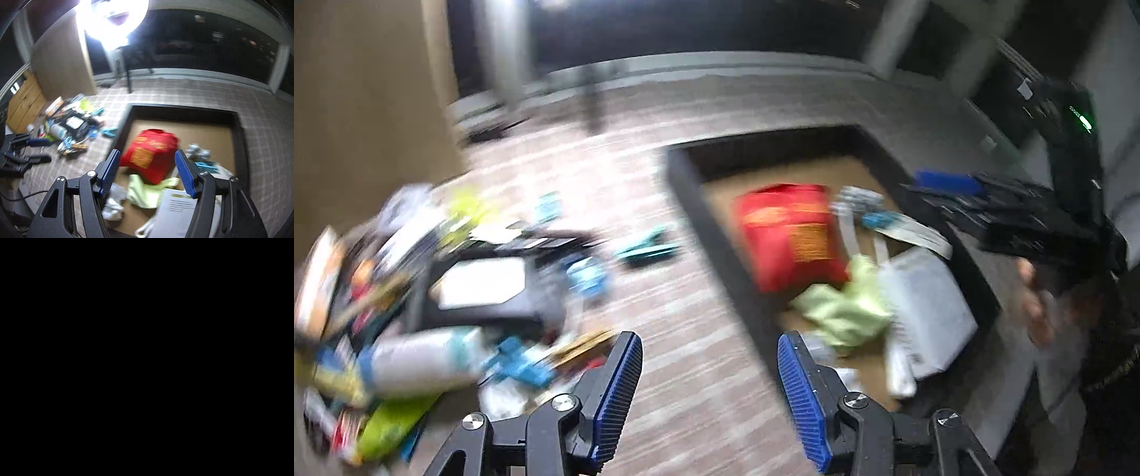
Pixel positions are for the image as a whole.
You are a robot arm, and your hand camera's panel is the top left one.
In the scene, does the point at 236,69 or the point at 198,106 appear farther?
the point at 236,69

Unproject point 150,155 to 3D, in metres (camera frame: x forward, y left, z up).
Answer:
(0.220, -0.007, -0.067)

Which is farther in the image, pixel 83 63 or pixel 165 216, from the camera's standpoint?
pixel 83 63

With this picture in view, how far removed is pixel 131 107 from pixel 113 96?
16.3 centimetres

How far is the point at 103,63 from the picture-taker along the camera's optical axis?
50.2cm

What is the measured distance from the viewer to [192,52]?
0.395m

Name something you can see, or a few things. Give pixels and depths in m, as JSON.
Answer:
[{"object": "stand", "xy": [128, 71], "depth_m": 0.395}, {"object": "black tray", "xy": [183, 112], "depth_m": 0.292}, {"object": "red bag", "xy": [152, 152], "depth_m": 0.222}, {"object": "pale green cloth", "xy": [145, 190], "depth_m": 0.199}, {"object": "blue clip", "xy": [205, 165], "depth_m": 0.192}, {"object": "white sheet", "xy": [176, 207], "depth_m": 0.147}]

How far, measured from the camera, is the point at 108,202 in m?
0.187

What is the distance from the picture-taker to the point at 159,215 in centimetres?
14.4

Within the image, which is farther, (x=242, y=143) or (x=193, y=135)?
(x=193, y=135)

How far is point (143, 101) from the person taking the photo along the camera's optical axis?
39.4 centimetres

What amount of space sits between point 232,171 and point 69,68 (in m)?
0.725

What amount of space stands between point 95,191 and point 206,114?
0.992ft

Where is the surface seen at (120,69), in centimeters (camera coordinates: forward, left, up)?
(49.8, 12.6, 25.6)

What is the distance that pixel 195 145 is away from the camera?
0.704 feet

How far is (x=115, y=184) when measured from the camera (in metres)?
0.212

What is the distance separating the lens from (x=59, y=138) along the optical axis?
312 millimetres

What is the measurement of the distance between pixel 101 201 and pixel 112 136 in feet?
0.611
